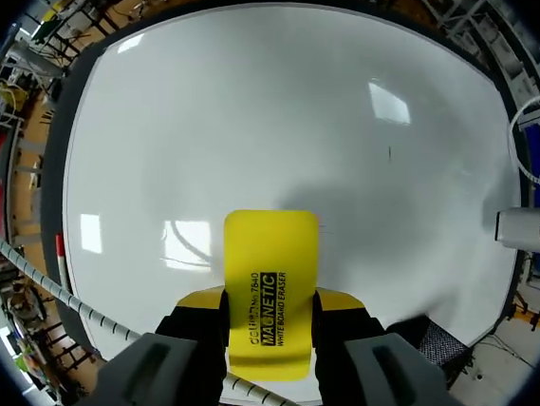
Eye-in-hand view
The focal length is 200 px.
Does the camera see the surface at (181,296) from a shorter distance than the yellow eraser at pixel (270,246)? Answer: no
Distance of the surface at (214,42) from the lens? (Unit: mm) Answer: about 183 millimeters
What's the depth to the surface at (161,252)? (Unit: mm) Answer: about 180 millimeters
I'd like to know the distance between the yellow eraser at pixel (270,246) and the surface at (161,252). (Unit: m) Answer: about 0.146 meters
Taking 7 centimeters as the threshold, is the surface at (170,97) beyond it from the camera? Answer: yes
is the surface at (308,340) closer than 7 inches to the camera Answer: yes
